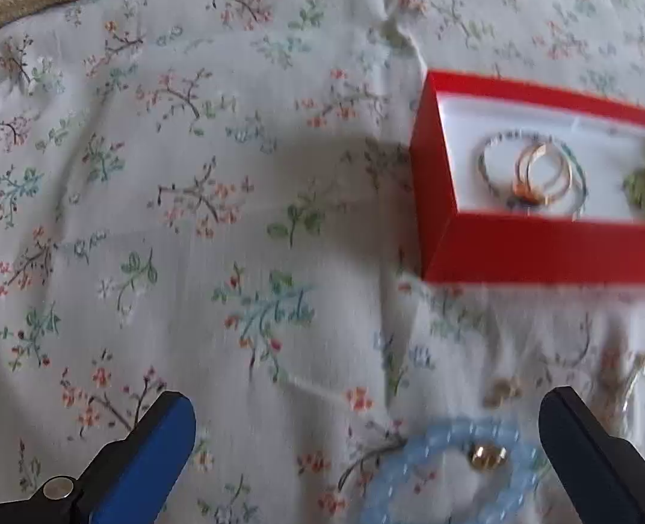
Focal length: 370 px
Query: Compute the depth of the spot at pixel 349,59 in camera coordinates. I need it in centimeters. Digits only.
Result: 28.1
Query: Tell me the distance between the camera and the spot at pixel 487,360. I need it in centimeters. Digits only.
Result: 18.7
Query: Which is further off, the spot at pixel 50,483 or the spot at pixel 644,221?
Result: spot at pixel 644,221
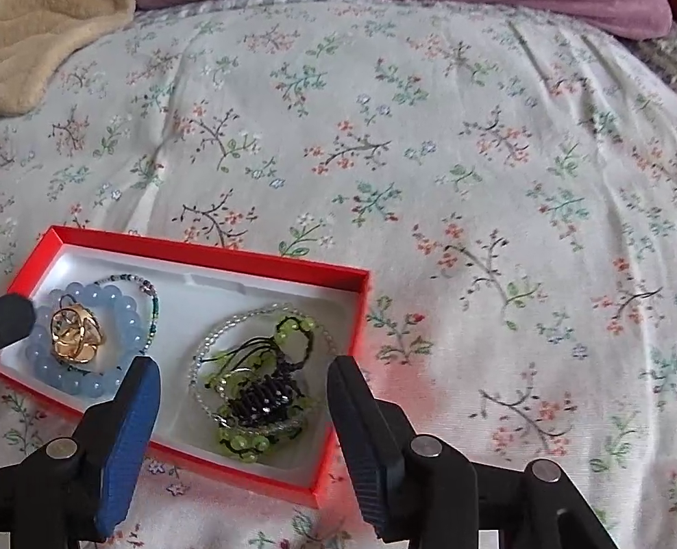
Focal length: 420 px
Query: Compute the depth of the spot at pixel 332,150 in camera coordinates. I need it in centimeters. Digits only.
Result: 29.2
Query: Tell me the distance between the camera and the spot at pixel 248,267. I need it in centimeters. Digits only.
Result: 18.7
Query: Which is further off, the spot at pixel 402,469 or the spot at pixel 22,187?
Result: spot at pixel 22,187
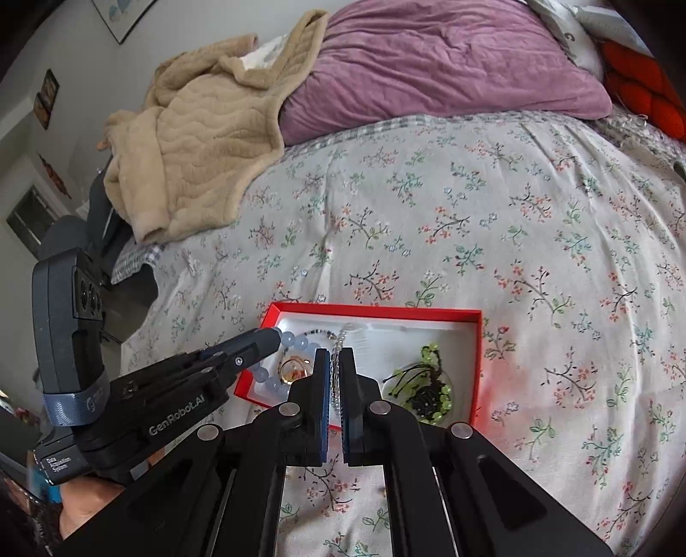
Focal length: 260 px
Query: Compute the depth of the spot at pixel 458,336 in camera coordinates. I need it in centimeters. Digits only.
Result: 16.8
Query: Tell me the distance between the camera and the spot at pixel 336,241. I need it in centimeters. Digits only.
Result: 32.4
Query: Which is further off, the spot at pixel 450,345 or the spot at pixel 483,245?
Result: spot at pixel 483,245
